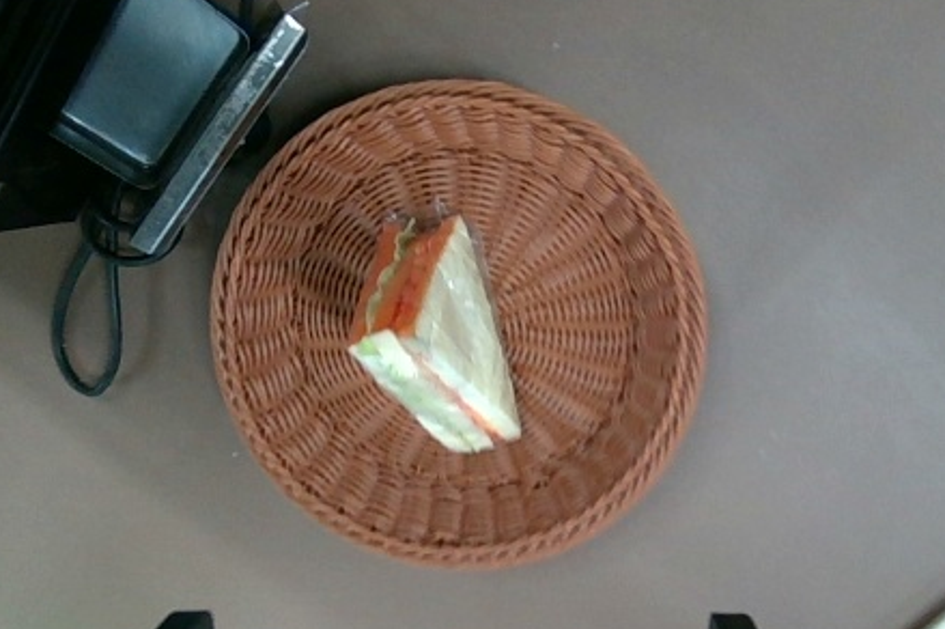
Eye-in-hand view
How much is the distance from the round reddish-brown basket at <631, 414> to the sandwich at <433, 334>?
15.6 centimeters
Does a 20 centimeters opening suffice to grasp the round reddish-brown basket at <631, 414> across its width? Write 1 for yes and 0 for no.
0
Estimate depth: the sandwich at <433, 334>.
42.7 centimeters
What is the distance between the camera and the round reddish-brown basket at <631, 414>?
52.4 centimeters
